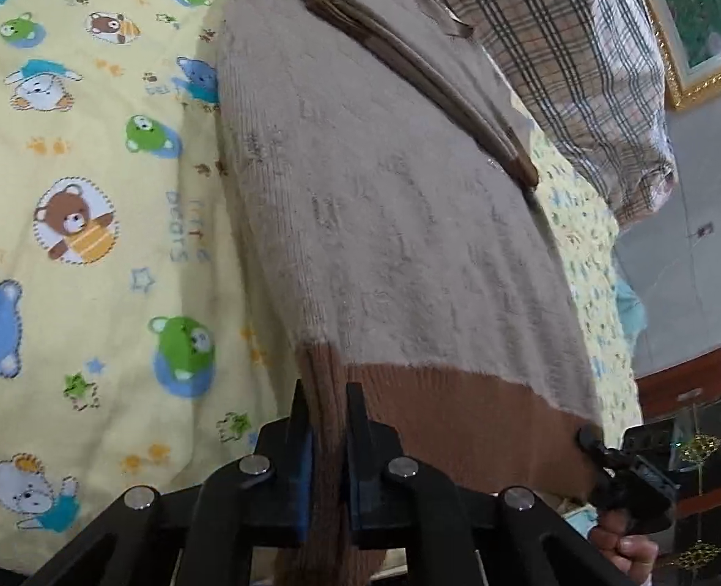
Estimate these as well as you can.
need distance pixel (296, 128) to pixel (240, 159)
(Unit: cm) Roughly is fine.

5 centimeters

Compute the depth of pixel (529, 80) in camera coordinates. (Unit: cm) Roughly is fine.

58 centimeters

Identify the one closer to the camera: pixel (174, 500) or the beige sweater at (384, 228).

pixel (174, 500)

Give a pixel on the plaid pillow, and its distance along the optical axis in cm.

(520, 8), 46 centimeters

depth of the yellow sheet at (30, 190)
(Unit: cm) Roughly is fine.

8 centimeters

